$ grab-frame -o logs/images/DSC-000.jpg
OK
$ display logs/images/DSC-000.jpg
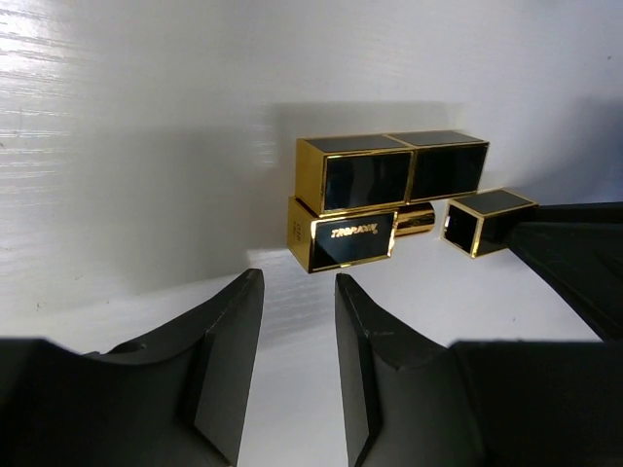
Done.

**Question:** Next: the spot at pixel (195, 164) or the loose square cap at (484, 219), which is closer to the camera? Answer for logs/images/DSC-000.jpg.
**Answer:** the spot at pixel (195, 164)

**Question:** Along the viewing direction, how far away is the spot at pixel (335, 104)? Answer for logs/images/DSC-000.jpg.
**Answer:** 13.9 centimetres

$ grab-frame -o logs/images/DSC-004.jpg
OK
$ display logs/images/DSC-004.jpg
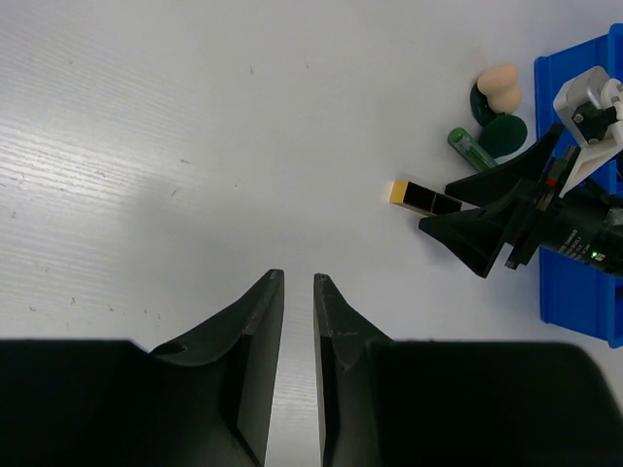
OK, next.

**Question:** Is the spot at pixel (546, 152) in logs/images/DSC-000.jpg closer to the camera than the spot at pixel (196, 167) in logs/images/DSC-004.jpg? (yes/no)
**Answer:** yes

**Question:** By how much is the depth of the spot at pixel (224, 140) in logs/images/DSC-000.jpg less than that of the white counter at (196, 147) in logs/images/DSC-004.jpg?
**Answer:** 18.1 centimetres

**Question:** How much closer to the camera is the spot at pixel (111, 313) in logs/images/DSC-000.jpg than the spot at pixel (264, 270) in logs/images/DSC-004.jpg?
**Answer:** 20.3 centimetres

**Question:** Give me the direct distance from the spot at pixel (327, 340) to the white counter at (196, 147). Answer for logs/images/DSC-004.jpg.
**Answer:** 26.5 centimetres

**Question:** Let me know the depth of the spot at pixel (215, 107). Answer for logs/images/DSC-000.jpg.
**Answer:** 12.2 centimetres

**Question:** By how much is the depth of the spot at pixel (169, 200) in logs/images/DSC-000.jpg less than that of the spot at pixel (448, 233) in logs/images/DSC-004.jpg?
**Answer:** 22.7 centimetres

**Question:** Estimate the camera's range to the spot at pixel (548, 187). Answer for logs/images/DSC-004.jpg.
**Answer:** 27.8 centimetres

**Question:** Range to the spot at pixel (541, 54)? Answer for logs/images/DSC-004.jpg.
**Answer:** 45.7 centimetres

